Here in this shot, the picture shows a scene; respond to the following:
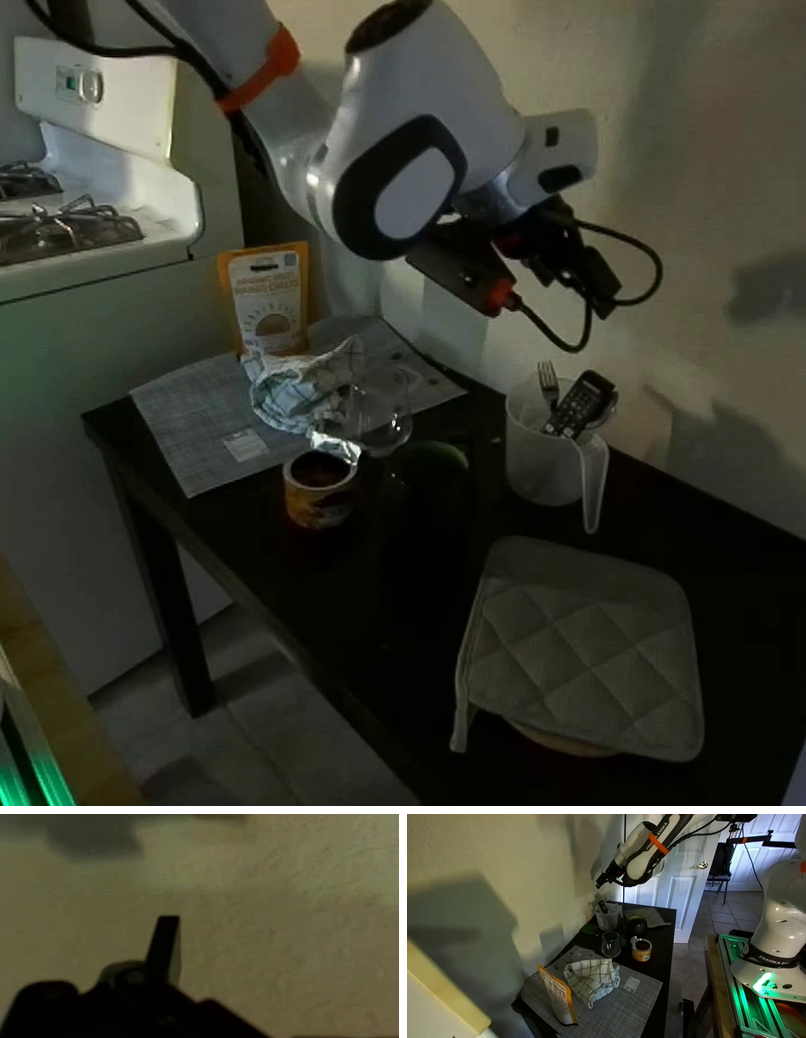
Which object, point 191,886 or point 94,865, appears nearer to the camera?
point 191,886

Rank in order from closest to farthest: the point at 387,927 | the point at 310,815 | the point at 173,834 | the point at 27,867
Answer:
the point at 387,927 → the point at 310,815 → the point at 173,834 → the point at 27,867

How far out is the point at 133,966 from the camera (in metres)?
0.119

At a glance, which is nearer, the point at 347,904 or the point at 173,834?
the point at 347,904

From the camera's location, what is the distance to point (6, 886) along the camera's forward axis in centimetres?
39.2

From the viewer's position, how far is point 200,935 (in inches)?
12.24

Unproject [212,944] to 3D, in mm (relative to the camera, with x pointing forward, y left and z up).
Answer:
(306, -9, -12)

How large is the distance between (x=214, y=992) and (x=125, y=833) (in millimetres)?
151

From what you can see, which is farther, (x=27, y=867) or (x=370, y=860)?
(x=27, y=867)

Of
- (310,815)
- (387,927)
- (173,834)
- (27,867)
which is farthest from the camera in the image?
(27,867)

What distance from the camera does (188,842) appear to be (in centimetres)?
34.1

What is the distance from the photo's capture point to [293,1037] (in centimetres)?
26.7

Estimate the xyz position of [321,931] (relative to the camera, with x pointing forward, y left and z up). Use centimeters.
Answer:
(28.3, -7.4, -0.3)

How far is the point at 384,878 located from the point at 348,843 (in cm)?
3.4

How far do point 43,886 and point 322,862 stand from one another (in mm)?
218

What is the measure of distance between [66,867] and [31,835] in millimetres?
56

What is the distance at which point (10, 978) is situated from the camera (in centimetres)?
35.6

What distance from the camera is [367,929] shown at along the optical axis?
0.896 ft

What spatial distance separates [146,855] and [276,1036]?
163 millimetres

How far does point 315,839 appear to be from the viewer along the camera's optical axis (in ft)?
1.006

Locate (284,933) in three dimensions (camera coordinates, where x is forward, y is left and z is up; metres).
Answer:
(0.291, -0.053, -0.004)

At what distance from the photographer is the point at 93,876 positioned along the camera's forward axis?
1.189 feet

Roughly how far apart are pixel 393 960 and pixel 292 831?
0.109 m
